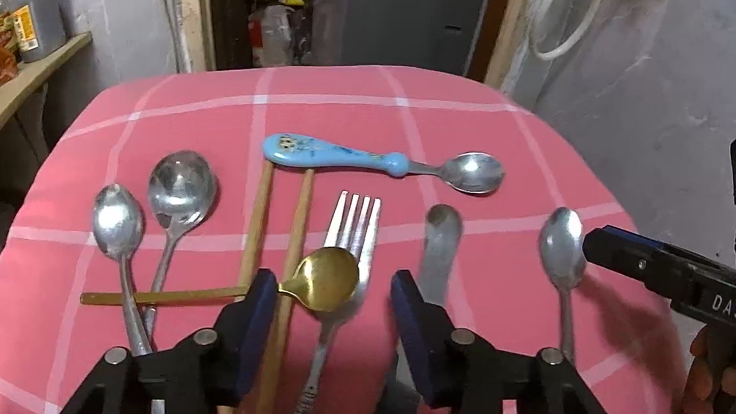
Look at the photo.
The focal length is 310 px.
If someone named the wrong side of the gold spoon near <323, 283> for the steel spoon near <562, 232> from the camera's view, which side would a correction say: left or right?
Right

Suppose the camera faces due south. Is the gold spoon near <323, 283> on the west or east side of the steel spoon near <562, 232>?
East

